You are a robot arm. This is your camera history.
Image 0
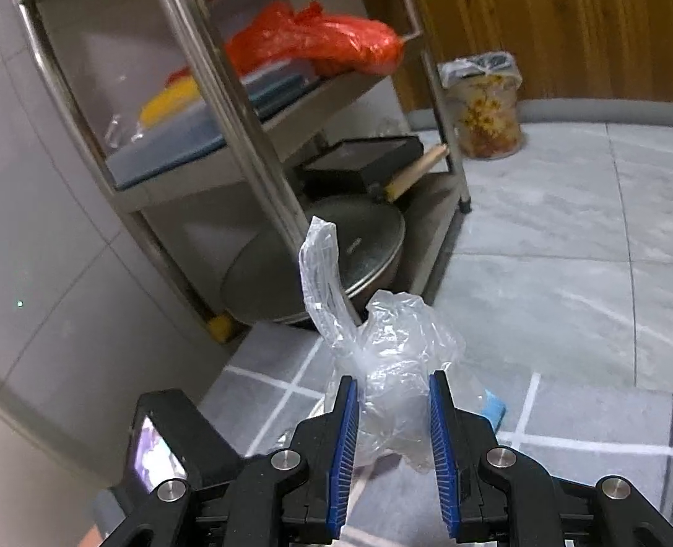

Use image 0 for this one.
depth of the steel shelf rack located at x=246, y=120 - 12.8 inches.
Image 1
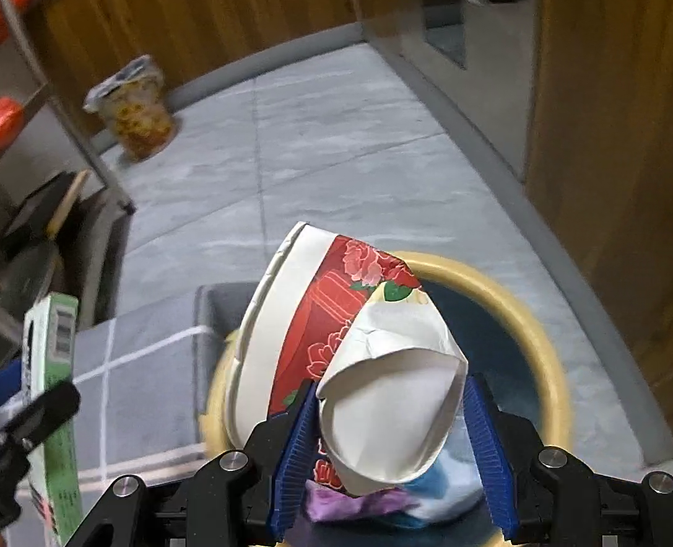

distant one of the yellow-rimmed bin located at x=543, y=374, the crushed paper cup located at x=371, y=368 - The yellow-rimmed bin.
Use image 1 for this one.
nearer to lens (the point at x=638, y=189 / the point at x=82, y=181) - The point at x=638, y=189.
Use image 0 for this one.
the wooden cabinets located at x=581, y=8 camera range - 30.4 inches.
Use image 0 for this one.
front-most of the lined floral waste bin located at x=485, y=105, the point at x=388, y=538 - The point at x=388, y=538.
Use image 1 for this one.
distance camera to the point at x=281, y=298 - 5.2 inches.
